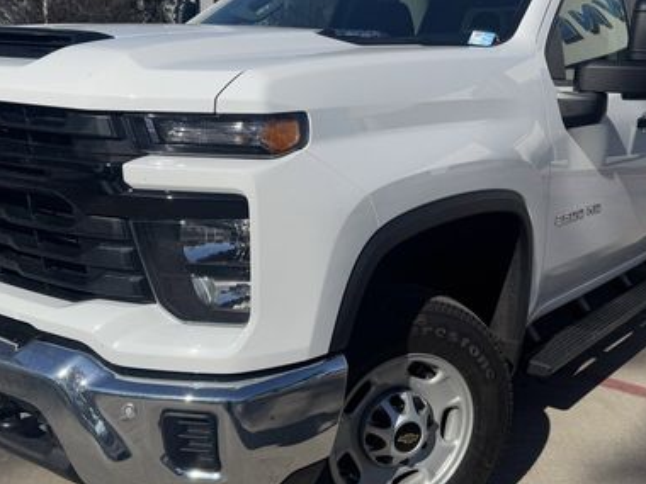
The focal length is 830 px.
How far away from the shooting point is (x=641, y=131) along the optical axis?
3644mm

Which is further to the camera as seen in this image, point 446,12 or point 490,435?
point 446,12

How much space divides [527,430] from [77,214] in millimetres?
2347

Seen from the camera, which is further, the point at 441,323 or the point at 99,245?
the point at 441,323

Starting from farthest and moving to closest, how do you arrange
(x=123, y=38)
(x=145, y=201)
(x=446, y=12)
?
(x=446, y=12) → (x=123, y=38) → (x=145, y=201)

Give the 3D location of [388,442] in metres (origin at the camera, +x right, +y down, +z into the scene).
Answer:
(0.20, 0.62, 2.55)

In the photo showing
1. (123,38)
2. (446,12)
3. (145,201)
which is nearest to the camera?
(145,201)

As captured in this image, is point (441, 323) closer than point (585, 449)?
Yes

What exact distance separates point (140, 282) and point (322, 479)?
2.76ft

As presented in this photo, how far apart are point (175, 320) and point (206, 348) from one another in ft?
0.40

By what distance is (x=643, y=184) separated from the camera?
378 cm

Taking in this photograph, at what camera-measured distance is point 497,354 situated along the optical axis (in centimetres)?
270

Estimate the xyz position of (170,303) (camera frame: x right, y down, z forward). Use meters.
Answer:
(-0.37, 0.15, 2.01)

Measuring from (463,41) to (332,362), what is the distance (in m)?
1.35

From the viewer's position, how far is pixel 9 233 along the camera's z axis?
225 cm

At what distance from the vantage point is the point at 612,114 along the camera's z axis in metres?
3.35

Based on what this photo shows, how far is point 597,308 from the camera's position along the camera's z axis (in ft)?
13.4

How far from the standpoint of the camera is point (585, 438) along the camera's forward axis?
354 centimetres

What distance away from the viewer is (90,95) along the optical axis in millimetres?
1938

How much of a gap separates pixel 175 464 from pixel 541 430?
209cm

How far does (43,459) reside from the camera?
218 centimetres

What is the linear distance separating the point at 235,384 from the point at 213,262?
0.29 meters

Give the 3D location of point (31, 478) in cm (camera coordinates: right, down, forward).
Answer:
(-110, 89, 314)
